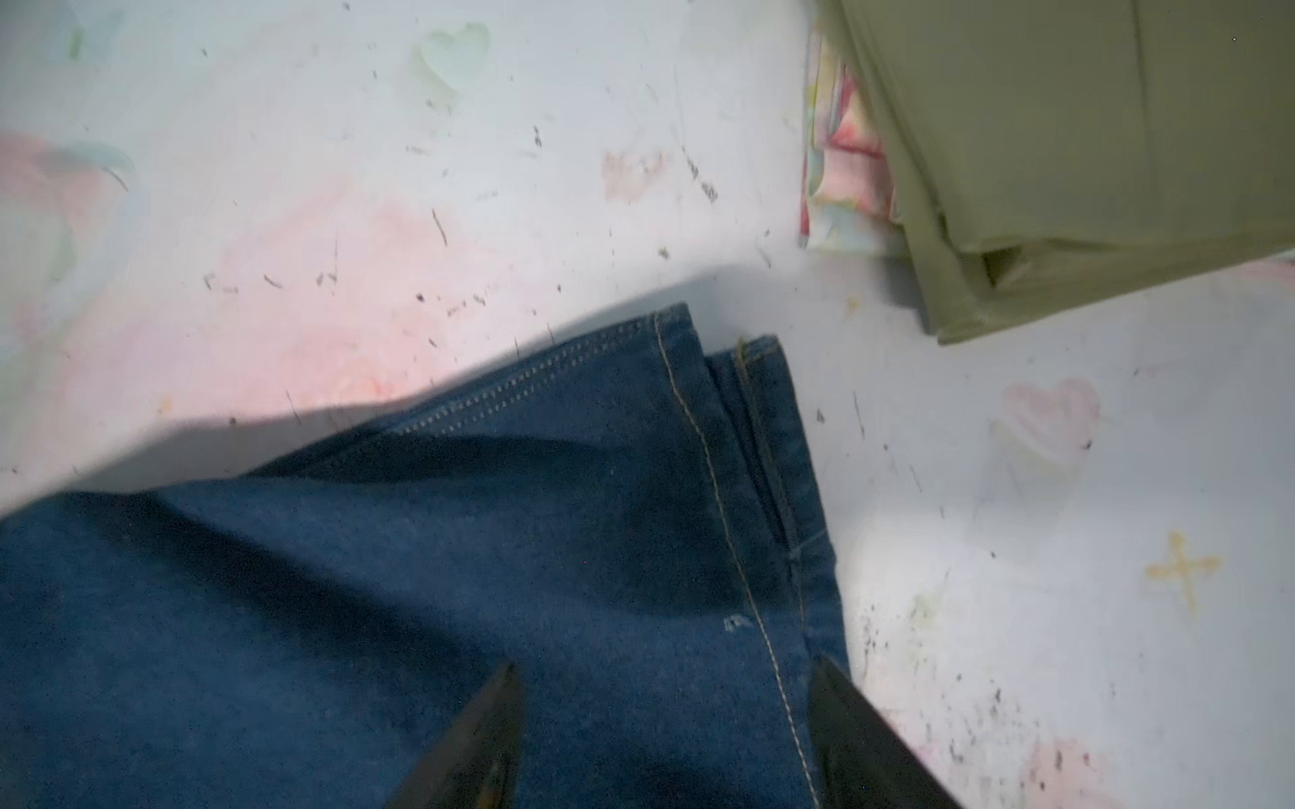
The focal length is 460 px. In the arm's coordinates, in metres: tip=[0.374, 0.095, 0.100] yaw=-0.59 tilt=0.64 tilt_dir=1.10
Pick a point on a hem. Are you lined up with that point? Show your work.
Hem: at (764, 433)
Where the gripper would land if lowered vertically: (673, 599)
Gap right in the picture ~ 0.037 m
Gap up in the picture ~ 0.058 m
Picture right, in the arm's axes = (cos(yaw), sin(yaw)) = (cos(-0.59), sin(-0.59)) = (0.831, -0.556)
Picture up, in the arm's axes = (-sin(yaw), cos(yaw)) = (0.556, 0.831)
Move = gap right * picture right + gap up * picture up = 0.037 * (0.831, -0.556) + 0.058 * (0.556, 0.831) = (0.063, 0.028) m
Goal = tip + move = (0.374, 0.095) + (0.063, 0.028) = (0.437, 0.123) m
Distance to move = sqrt(0.063**2 + 0.028**2) = 0.069 m
Lined up (within 0.02 m)? 0.069 >= 0.02, so no
